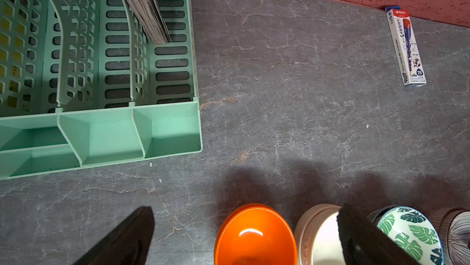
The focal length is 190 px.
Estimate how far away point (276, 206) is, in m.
0.339
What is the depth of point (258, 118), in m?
0.366
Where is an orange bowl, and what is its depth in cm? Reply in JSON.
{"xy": [255, 247], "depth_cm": 29.7}
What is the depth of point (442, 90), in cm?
46.8
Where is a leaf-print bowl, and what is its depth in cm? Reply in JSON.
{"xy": [404, 224], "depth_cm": 33.3}
